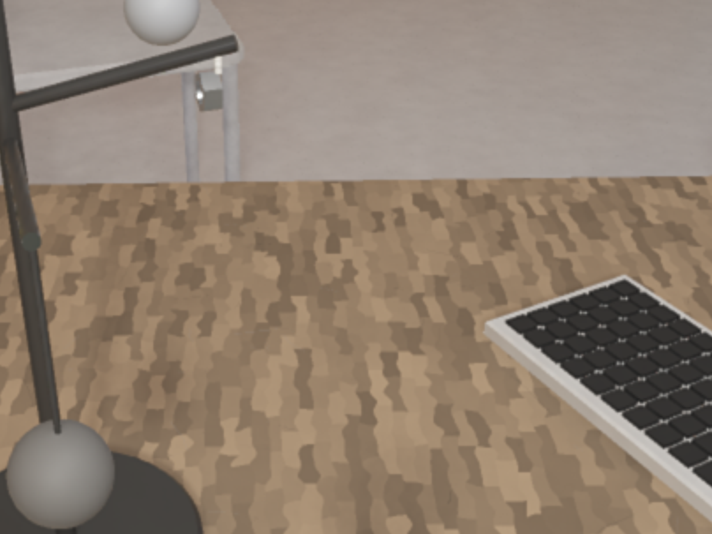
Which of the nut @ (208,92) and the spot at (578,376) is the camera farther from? The spot at (578,376)
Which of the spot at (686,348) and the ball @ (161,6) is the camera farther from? The spot at (686,348)
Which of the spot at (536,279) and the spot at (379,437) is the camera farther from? The spot at (536,279)
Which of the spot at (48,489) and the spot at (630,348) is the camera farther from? The spot at (630,348)
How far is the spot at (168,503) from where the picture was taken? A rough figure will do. ~0.62 m
